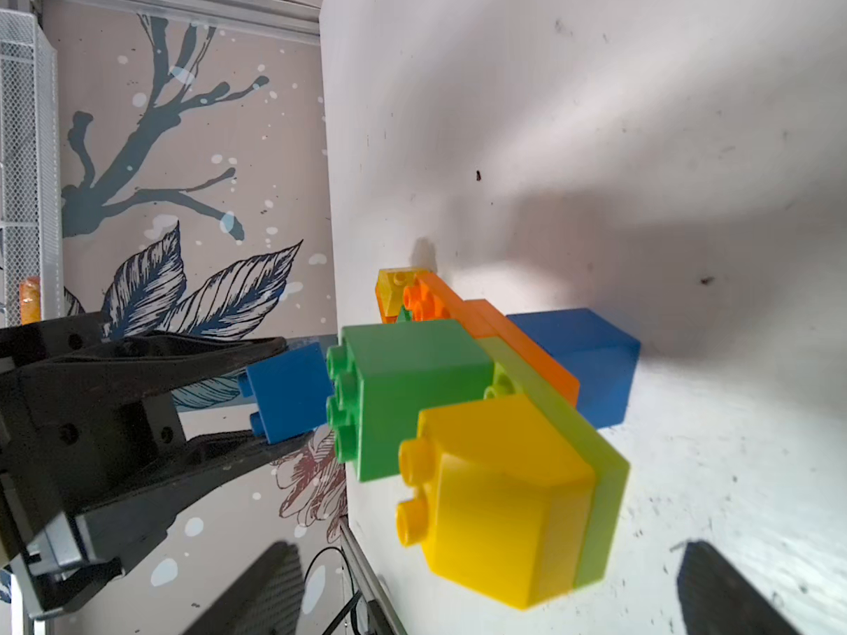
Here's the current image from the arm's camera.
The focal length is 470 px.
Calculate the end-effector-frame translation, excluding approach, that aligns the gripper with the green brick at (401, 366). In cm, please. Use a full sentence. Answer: Lining up the fingers on the green brick at (401, 366) means moving them 2.3 centimetres to the left and 1.6 centimetres up.
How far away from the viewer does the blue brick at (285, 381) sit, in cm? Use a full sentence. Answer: The photo places the blue brick at (285, 381) at a depth of 17.9 centimetres.
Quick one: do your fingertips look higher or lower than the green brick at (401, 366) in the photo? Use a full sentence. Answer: In the photo, the fingertips appear lower than the green brick at (401, 366).
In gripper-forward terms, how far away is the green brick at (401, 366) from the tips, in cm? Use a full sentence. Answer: The fingertips would come level with the green brick at (401, 366) after a forward move of 4.2 centimetres.
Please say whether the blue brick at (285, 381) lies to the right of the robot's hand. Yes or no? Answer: No
